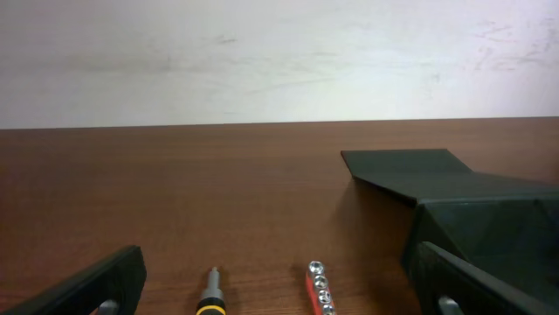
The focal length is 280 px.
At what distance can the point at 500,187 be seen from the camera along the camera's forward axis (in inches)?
12.32

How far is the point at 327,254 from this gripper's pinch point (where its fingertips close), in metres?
0.25

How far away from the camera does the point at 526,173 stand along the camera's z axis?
47.7 cm

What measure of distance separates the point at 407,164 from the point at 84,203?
512 millimetres

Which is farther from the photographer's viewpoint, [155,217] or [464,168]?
[464,168]

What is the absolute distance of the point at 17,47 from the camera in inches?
21.31

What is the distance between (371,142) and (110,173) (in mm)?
480

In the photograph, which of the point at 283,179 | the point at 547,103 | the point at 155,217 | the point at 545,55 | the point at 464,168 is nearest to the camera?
the point at 155,217

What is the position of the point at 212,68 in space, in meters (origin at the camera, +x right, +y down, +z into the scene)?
(-0.141, -0.186, 0.589)

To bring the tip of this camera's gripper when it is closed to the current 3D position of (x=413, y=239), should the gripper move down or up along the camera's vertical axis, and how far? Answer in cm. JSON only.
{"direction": "down", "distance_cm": 4.8}

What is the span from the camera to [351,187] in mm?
437

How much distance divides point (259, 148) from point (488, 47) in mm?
545

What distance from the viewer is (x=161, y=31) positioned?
549 millimetres

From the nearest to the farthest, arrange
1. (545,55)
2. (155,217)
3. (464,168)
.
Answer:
(155,217), (464,168), (545,55)

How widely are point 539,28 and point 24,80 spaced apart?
108.0cm

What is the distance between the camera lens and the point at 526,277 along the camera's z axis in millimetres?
294

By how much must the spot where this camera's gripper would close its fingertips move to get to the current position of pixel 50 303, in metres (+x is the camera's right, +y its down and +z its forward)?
(-0.047, -0.003, -0.037)

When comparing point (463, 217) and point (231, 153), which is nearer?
point (463, 217)

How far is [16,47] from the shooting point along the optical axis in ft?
1.77

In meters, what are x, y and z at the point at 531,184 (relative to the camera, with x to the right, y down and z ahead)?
(0.285, 0.029, 0.318)

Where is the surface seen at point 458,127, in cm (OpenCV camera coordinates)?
(40.6, -7.0, 64.2)

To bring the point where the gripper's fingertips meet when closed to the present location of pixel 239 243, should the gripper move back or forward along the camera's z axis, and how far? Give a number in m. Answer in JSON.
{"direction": "forward", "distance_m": 0.241}

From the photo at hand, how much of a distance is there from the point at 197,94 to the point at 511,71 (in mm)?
711

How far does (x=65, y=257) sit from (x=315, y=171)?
1.163ft

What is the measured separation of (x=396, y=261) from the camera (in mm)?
316

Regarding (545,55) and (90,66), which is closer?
(90,66)

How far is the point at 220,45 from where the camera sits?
1.866 ft
